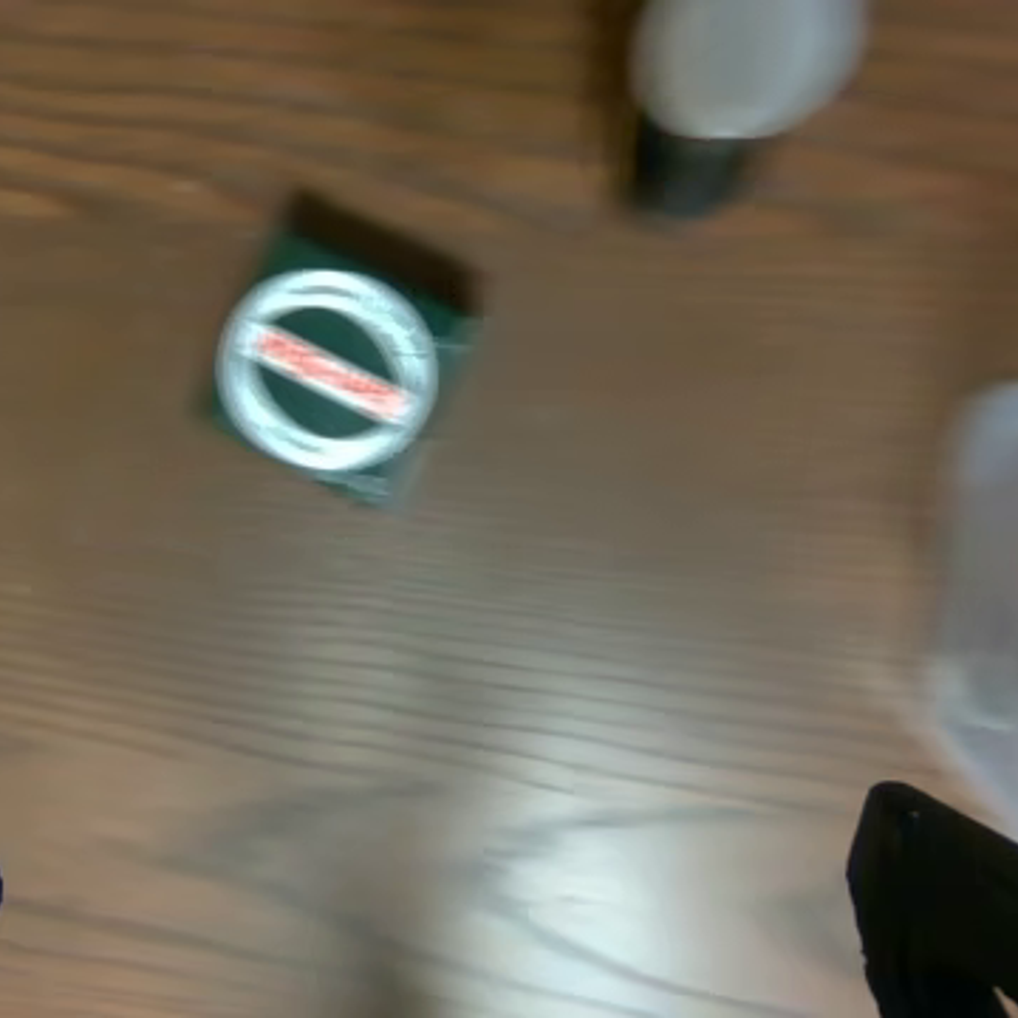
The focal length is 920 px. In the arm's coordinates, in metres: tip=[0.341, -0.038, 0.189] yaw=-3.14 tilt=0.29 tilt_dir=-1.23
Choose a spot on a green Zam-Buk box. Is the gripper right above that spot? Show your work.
Green Zam-Buk box: at (352, 320)
Spot straight below the gripper: (459, 503)
Error right in the image ≈ -0.030 m
Error up in the image ≈ 0.055 m
Image right, in the arm's axes = (cos(yaw), sin(yaw)) = (cos(-3.14), sin(-3.14)) = (-1.000, -0.002)
Image up, in the arm's axes = (-sin(yaw), cos(yaw)) = (0.002, -1.000)
Move = error right × image right + error up × image up = -0.030 × (-1.000, -0.002) + 0.055 × (0.002, -1.000) = (0.030, -0.055) m
New position = tip + move = (0.341, -0.038) + (0.030, -0.055) = (0.371, -0.093) m
Distance to move = √(0.030² + (-0.055)²) = 0.063 m
Lined up (within 0.02 m)? 0.063 ≥ 0.02, so no
